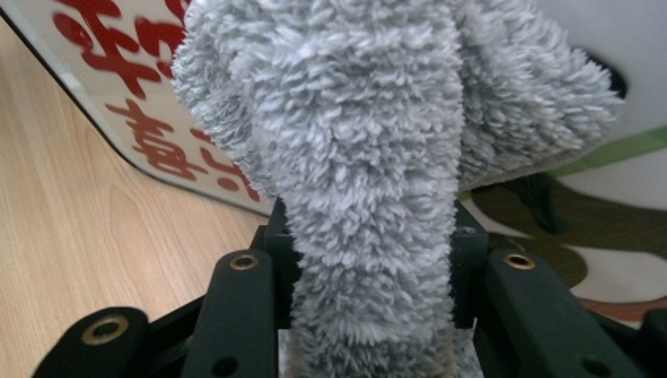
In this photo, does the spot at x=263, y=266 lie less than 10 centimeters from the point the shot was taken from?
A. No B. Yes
B.
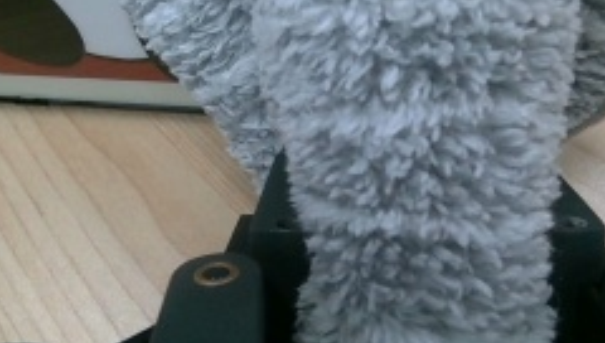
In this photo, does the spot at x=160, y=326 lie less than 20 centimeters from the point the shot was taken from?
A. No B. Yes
B.
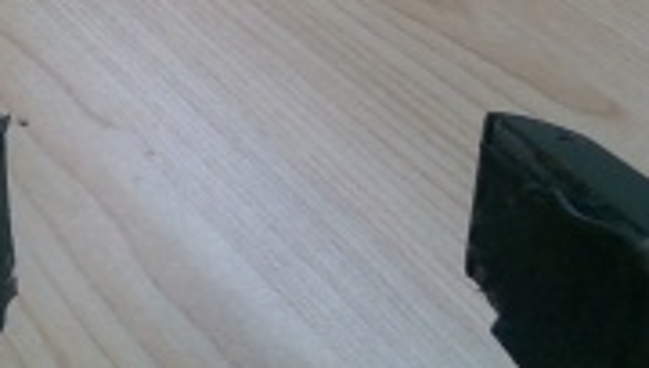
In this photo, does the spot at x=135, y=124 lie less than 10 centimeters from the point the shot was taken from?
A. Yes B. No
B.
